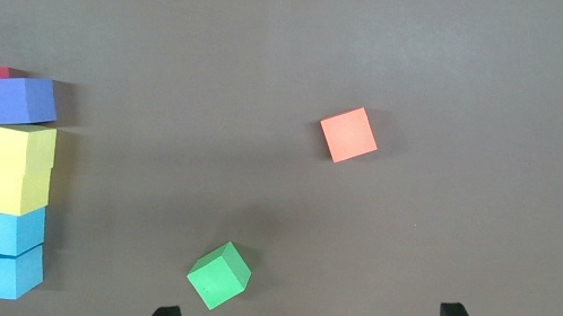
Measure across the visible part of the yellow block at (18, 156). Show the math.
Physical span ≈ 6.5 cm
Opposite edges: (18, 173), (19, 125)
Span in the image = √((19 − 18)² + (173 − 125)²) = 48 px
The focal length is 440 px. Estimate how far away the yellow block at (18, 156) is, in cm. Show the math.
Depth = focal length × physical span ÷ span in the image = 440 × 6.5 ÷ 48 = 59.6 cm
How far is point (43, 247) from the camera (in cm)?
67.2
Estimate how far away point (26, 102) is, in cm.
58.1
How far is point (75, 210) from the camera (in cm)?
66.3
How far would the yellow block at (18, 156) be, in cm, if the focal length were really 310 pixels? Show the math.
Depth = focal length × physical span ÷ span in the image = 310 × 6.5 ÷ 48 = 42.0 cm
